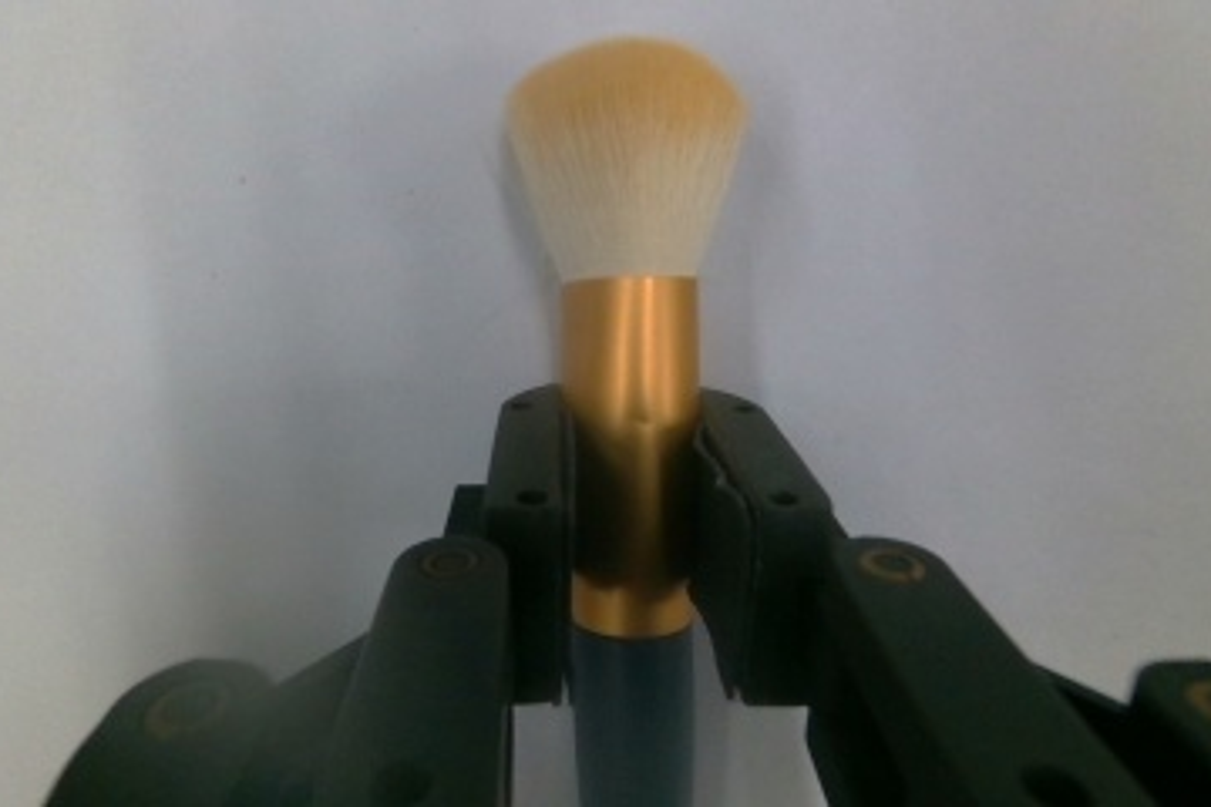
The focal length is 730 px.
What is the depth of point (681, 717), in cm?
8.7
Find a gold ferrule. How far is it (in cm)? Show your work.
Position in the image: (627, 314)
Endpoints: (630, 277), (630, 637)
Size in pixels = 637 - 277 = 360 px
Real size: about 4.0 cm
Distance from the camera = focal length * real size / size in pixels = 730 * 4.0 / 360 = 8.1 cm
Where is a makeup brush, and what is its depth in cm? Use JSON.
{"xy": [627, 109], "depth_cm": 6.9}
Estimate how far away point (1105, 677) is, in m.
0.109
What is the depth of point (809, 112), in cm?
10.6
